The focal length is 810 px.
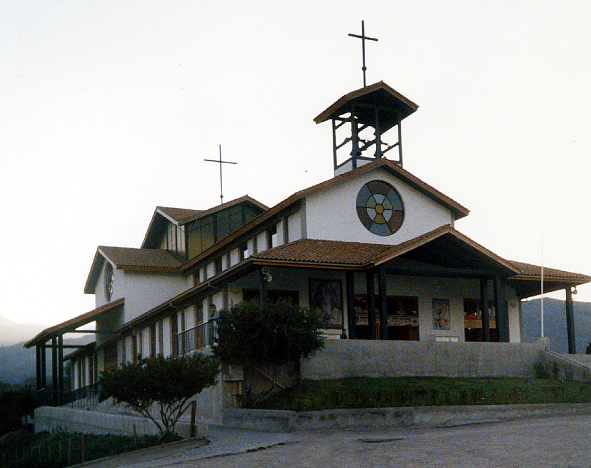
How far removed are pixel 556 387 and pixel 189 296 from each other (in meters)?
13.2

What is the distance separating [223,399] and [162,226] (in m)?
22.0

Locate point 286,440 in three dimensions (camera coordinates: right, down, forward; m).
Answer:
(-0.17, 4.19, 16.47)

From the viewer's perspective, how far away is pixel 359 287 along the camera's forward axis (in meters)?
28.1

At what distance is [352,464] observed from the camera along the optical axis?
1312 centimetres

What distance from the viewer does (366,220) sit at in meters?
28.7

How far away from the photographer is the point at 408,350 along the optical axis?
2362cm

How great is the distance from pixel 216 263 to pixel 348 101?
9407 millimetres

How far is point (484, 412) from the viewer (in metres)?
19.2

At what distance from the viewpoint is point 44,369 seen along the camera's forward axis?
4097cm

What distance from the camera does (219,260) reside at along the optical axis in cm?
3441

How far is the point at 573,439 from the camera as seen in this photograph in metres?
14.3

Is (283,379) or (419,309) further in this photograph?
(419,309)

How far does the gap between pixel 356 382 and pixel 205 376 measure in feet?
14.1

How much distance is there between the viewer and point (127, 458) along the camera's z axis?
58.6 ft

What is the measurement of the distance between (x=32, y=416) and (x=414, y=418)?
29.5 metres

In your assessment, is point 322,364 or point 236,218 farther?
point 236,218

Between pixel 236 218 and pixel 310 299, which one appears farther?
pixel 236 218

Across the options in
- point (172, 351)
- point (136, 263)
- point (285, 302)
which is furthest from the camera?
point (136, 263)

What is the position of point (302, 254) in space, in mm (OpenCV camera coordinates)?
(206, 619, 24641)

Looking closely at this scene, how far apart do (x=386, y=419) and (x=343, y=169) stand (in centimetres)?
1428

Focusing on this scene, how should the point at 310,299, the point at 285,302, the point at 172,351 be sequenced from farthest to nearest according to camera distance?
1. the point at 172,351
2. the point at 310,299
3. the point at 285,302

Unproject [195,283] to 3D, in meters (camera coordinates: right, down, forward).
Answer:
(-4.62, 2.28, 37.47)
